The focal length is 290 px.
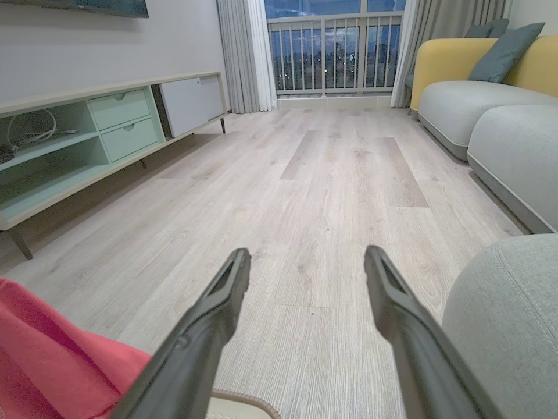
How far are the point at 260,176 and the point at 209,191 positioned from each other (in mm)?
322

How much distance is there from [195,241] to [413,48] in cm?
357.7

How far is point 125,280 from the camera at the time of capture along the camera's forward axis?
100.0cm

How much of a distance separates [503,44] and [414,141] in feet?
3.558

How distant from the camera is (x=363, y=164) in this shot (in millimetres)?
1809

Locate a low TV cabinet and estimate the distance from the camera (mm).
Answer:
(49, 145), 1250 mm

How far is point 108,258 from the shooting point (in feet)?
3.704

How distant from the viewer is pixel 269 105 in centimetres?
382.8

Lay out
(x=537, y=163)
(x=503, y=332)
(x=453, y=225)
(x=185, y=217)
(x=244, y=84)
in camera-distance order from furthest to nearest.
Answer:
(x=244, y=84), (x=185, y=217), (x=453, y=225), (x=537, y=163), (x=503, y=332)

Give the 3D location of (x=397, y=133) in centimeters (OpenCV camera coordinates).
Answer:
(101.7, -65.0, 241.4)

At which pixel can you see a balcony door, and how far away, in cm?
[335, 53], 377.8 cm

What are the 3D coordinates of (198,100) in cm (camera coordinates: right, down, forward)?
(-60.4, -82.4, 225.5)

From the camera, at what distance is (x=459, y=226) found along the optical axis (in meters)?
1.081

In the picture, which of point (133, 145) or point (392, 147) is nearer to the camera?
point (133, 145)

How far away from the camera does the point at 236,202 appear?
1.471 m

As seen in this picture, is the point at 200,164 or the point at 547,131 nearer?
the point at 547,131

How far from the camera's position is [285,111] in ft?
12.527

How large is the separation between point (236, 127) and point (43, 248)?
85.46 inches

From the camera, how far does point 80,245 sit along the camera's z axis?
124.1 centimetres
